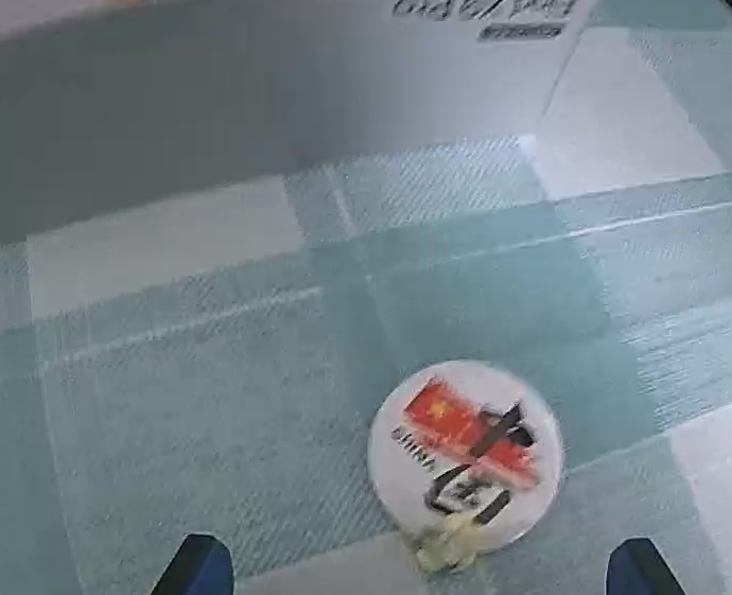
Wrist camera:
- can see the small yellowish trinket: Y
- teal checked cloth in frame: Y
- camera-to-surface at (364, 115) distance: 0.161 m
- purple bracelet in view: N
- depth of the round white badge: 0.132 m
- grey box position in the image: (227, 90)
